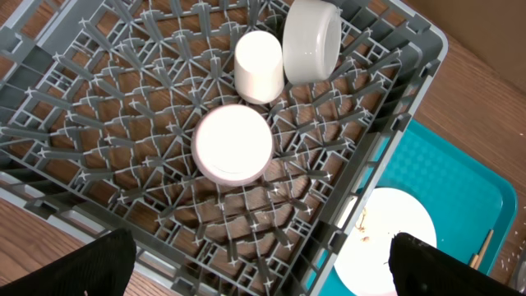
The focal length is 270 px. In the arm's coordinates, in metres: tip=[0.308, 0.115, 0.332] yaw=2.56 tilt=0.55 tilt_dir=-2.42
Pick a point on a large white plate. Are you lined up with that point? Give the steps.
Large white plate: pixel (395, 214)
Spot straight below the gripper: (230, 188)
Error right in the picture ≈ 0.285 m
Error up in the picture ≈ -0.049 m
Picture right, in the arm's axes = (cos(yaw), sin(yaw)) = (cos(2.56), sin(2.56)) = (-0.836, 0.549)
Picture up, in the arm's axes = (-sin(yaw), cos(yaw)) = (-0.549, -0.836)
Move = error right * picture right + error up * picture up = 0.285 * (-0.836, 0.549) + (-0.049) * (-0.549, -0.836) = (-0.211, 0.197) m
Target = tip + move = (0.308, 0.115) + (-0.211, 0.197) = (0.097, 0.312) m
Distance to move = sqrt((-0.211)^2 + 0.197^2) = 0.289 m
Lined up (within 0.02 m)? 0.289 >= 0.02, so no
